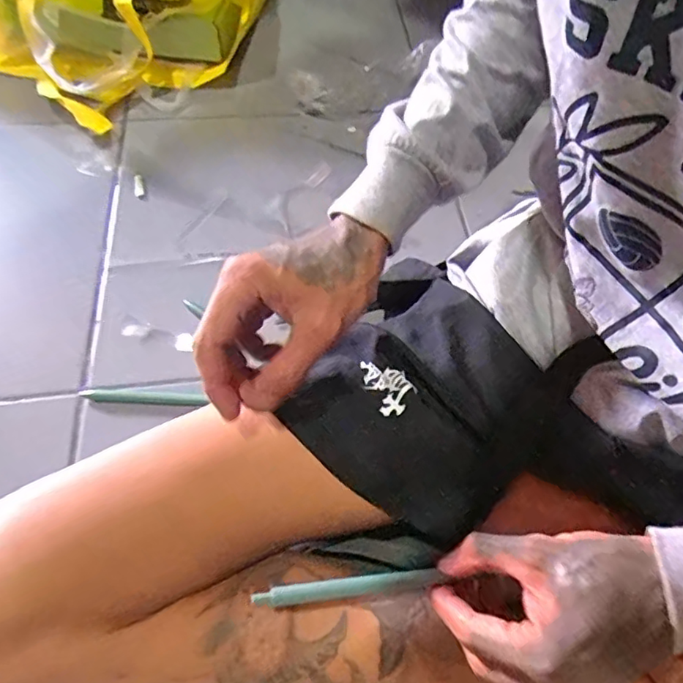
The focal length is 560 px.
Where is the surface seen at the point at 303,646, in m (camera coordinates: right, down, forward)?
(-0.020, 0.183, 0.341)

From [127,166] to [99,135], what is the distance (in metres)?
0.055

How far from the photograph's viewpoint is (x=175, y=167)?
751 millimetres

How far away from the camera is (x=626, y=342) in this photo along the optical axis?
12.34 inches

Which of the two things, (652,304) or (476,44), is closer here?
(652,304)

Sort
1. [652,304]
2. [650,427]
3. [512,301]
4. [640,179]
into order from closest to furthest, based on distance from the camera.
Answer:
[640,179]
[652,304]
[650,427]
[512,301]

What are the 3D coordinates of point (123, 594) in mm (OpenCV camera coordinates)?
(-121, 145, 341)

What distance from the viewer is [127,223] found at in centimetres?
67.1

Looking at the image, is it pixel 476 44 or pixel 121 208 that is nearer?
pixel 476 44

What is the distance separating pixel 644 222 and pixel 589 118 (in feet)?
0.196

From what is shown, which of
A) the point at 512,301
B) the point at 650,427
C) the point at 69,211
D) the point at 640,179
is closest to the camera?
the point at 640,179

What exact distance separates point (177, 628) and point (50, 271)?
59.7 cm

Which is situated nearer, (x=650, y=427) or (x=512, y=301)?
(x=650, y=427)

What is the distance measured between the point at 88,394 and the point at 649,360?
18.64 inches

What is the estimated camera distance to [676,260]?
26.8 cm

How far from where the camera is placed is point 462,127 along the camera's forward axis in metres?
0.361

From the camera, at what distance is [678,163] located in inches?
9.18

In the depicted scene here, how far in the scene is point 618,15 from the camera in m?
0.215

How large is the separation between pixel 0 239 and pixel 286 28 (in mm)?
535

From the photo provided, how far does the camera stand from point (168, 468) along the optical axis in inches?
14.76

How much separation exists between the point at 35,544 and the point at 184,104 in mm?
632

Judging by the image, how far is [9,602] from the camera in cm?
32.3

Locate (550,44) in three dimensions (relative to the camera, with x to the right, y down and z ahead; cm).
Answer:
(9.8, -13.7, 25.3)
